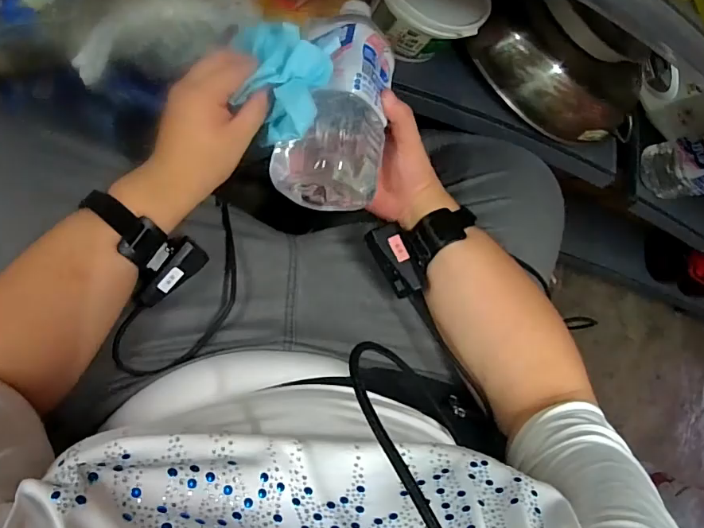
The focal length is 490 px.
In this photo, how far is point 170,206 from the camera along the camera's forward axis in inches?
14.80

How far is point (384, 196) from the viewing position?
483 millimetres

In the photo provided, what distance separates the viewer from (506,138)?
0.623 metres

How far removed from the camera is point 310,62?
364 millimetres

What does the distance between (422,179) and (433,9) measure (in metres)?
0.202

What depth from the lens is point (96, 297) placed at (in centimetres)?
35.2

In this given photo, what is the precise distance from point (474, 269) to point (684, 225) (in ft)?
1.989

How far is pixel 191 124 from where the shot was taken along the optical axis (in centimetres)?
35.2

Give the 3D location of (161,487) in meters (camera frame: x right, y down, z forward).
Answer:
(-0.086, 0.100, 0.194)

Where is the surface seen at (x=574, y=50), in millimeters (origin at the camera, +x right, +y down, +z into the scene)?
(313, -311, 591)

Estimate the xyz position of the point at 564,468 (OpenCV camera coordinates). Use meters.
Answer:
(0.160, 0.138, 0.309)

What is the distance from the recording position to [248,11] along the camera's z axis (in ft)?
1.671

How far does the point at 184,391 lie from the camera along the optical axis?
0.371m

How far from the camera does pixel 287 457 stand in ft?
0.806
